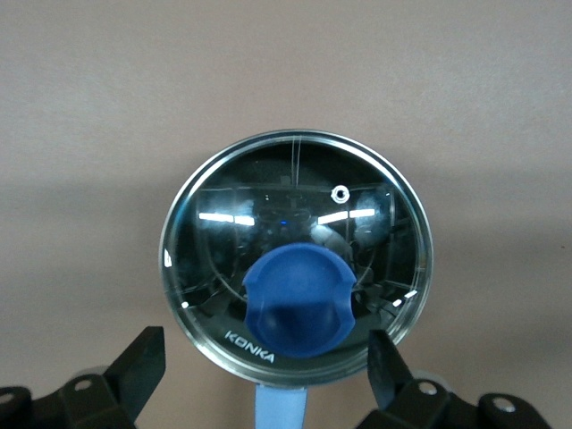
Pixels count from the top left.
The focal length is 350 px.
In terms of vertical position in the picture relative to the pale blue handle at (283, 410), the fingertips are further up.
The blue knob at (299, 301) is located 2.9 cm from the end effector's fingertips.
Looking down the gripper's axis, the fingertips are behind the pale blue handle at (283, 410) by 7.2 cm.
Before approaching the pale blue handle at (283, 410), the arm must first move 0.7 cm right and 8.0 cm down.
